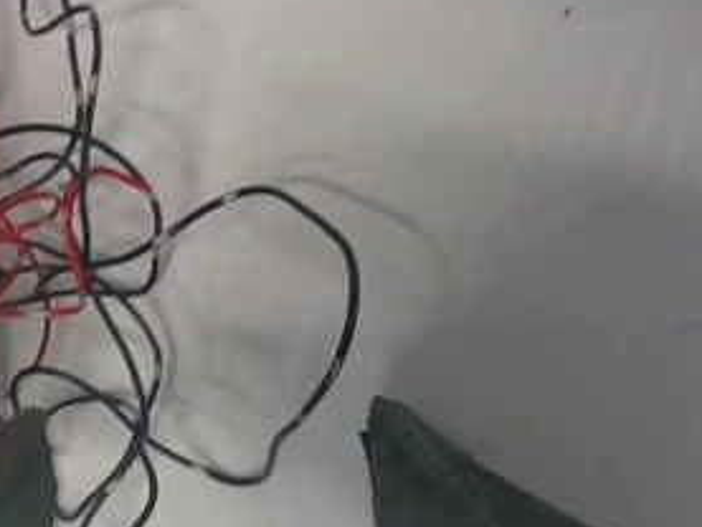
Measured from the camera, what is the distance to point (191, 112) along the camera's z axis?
18.0 centimetres

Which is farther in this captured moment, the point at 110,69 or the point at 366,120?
the point at 110,69

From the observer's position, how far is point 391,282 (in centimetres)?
15.6

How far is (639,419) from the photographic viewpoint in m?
0.134

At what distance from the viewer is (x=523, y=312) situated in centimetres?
14.3

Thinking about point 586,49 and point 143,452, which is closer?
point 586,49

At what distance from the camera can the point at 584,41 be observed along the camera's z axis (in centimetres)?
13.6

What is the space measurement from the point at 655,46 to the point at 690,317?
34 mm

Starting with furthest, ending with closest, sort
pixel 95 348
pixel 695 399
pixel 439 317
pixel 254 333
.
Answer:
pixel 95 348 > pixel 254 333 > pixel 439 317 > pixel 695 399

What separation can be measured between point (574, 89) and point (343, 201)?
41 mm

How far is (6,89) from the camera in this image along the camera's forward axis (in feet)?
0.704

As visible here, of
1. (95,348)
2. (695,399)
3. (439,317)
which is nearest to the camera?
(695,399)

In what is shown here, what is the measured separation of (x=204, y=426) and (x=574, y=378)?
74 mm

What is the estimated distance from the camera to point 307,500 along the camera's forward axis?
6.64 inches

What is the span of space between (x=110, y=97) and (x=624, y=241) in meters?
0.106

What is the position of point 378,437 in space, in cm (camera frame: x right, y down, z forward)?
(0.4, 2.7, 15.2)

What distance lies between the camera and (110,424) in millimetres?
199

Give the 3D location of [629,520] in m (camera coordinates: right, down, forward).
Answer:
(0.037, 0.034, 0.135)

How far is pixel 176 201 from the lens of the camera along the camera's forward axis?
18.4 cm

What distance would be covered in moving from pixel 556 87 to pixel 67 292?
111mm

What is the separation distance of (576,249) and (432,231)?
0.074 ft

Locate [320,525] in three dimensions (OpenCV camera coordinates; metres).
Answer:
(-0.005, 0.045, 0.167)

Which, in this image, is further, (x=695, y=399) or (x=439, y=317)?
(x=439, y=317)
